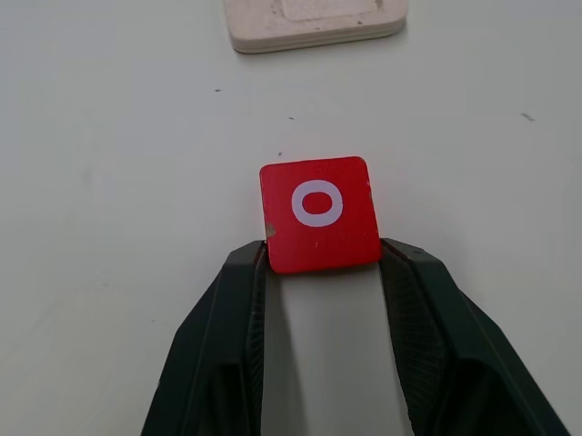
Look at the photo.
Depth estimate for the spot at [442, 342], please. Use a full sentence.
Seen from the camera, the spot at [442, 342] lies at a depth of 6.1 centimeters.

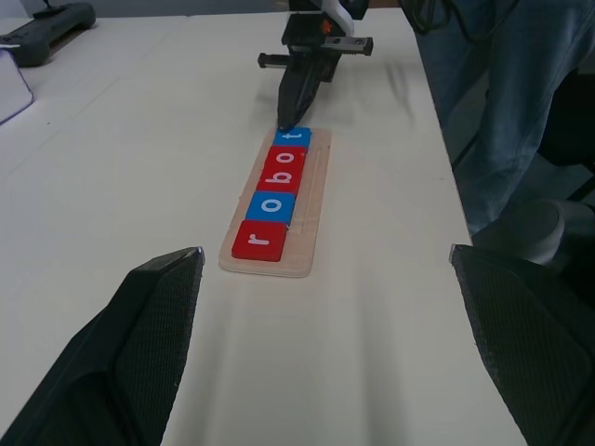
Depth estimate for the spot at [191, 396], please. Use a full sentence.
Seen from the camera, the spot at [191, 396] lies at a depth of 16.7 centimeters.

